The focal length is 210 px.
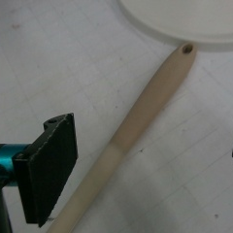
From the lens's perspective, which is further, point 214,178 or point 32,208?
point 214,178

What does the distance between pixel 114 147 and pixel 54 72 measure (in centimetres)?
9.9

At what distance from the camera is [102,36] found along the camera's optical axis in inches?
8.69

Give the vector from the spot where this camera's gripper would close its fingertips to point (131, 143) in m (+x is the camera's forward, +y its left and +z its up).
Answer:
(0.053, 0.006, -0.014)

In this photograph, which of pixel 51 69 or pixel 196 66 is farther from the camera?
pixel 51 69

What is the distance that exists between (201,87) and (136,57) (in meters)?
0.068

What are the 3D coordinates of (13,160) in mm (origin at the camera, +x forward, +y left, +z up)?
(68, 32, -14)

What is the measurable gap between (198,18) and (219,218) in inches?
6.93

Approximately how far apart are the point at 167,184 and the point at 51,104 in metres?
0.120

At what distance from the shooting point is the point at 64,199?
158 millimetres

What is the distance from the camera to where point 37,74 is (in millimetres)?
210

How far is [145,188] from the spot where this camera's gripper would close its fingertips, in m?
0.062

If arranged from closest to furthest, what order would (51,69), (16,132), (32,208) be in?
(32,208), (16,132), (51,69)

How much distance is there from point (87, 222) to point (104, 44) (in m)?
0.162

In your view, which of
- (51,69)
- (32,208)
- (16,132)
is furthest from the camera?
(51,69)

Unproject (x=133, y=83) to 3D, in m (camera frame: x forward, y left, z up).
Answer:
(0.192, -0.016, 0.030)

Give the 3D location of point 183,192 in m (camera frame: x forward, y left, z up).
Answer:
(0.148, -0.048, -0.055)

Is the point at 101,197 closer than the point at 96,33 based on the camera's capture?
Yes

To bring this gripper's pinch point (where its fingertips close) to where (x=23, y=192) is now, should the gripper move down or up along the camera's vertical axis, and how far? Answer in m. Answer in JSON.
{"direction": "down", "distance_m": 0.018}

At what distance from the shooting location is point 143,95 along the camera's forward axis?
6.80 inches

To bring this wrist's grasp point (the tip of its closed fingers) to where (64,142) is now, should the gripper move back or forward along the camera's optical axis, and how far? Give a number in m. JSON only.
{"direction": "back", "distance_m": 0.020}

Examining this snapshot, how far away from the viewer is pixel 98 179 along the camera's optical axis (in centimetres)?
15.6

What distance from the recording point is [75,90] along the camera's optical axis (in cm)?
19.7

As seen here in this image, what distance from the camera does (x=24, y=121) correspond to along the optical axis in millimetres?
190

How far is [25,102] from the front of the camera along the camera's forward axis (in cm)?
19.8

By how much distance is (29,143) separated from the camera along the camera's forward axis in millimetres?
181
